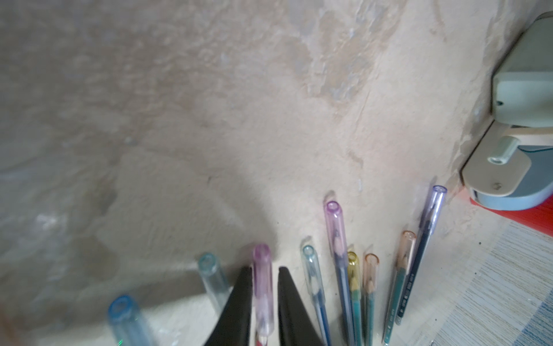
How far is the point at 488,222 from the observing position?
0.326 metres

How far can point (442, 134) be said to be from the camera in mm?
143

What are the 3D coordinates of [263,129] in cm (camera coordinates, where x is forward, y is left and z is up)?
(7.5, 0.2, 1.4)

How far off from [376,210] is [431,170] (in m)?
0.064

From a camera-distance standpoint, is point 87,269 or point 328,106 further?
point 328,106

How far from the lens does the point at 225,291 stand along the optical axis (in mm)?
88

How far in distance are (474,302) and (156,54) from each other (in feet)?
2.716

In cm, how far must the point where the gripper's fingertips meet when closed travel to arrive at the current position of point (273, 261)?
0.7

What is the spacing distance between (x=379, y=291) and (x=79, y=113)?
0.791 feet

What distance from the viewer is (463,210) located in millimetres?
231

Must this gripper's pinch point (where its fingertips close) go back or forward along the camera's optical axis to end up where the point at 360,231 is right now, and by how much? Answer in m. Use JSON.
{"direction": "forward", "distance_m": 0.036}

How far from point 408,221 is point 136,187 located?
0.640 feet

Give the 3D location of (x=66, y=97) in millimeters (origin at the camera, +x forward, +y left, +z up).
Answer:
(47, 49, 16)

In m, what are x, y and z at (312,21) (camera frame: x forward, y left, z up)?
(0.070, -0.016, 0.050)

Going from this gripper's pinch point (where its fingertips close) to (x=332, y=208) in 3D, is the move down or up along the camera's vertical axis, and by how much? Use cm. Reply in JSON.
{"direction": "up", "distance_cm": 3.0}

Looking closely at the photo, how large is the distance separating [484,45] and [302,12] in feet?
0.495

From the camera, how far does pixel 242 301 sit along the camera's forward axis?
2.81 inches

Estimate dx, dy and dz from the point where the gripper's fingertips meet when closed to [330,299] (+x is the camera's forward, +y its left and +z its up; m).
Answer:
(0.047, -0.046, -0.040)

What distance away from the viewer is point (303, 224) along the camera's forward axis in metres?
0.102

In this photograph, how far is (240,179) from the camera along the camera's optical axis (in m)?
0.076

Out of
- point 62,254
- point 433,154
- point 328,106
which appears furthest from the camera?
point 433,154

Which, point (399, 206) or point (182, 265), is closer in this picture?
point (182, 265)

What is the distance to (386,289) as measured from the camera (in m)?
0.192

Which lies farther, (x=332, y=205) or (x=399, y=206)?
(x=399, y=206)

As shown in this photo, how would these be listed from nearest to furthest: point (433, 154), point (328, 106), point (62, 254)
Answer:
point (62, 254)
point (328, 106)
point (433, 154)

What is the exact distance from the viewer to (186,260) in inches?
2.99

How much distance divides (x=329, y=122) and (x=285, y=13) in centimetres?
4.4
